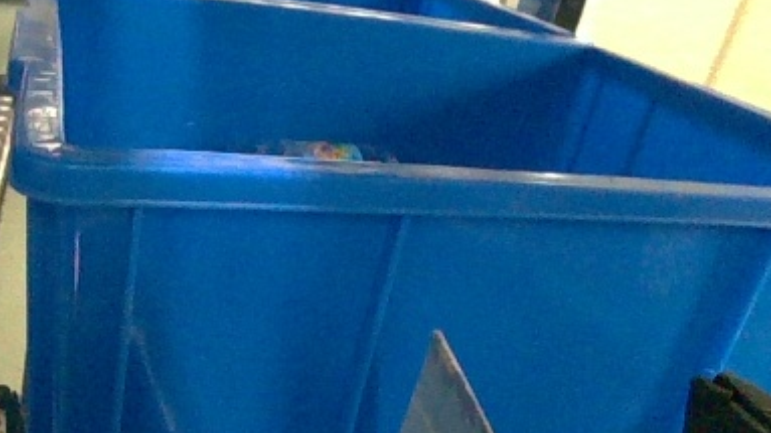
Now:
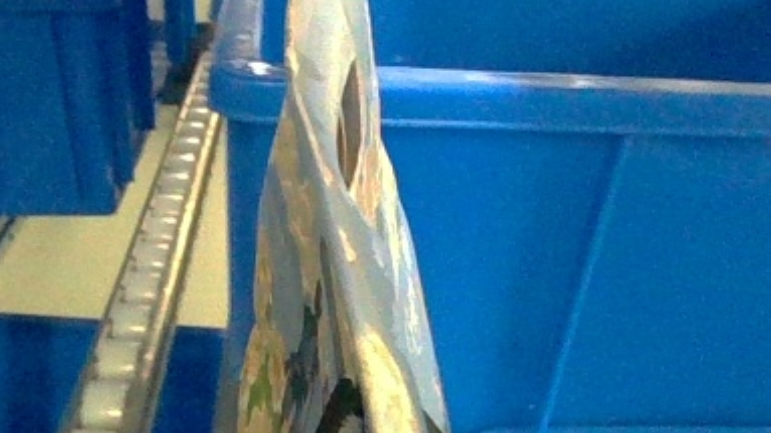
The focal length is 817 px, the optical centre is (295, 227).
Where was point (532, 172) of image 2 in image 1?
[323, 249]
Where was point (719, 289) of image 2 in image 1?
[484, 348]
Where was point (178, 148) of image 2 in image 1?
out of view
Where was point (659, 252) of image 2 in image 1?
[433, 318]
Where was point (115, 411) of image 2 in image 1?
out of view
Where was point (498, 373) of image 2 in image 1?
out of view
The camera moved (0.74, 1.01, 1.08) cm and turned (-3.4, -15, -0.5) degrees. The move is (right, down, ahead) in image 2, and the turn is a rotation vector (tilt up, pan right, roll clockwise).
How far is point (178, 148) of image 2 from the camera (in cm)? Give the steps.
Match in image 1: out of view, so can't triangulate
Depth by eye ~ 73.2 cm
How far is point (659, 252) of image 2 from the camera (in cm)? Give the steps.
Match in image 1: (433, 318)
Lens distortion: small
Without the rotation = (433, 318) rotated by (3.4, 15, 0.5) degrees = (667, 277)
Disparity in y = 277 - 252 = 25 px
Pixels from centre = 277 - 227 = 50 px
Depth = (focal length * move down - pixels from centre * move ahead) / disparity = (817 * 1.01 - 50 * 1.08) / 25 = (825.17 - 54) / 25 = 771.17 / 25 = 30.8 cm
